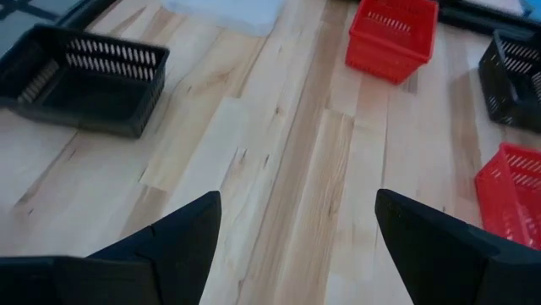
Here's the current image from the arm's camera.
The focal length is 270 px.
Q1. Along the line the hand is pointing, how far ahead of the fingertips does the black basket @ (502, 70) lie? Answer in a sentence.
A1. Ignoring sideways offset, the black basket @ (502, 70) is ahead of the fingertips along the approach axis by 31.3 cm.

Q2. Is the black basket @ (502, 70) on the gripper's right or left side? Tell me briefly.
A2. Measured against the claw, the black basket @ (502, 70) lies right.

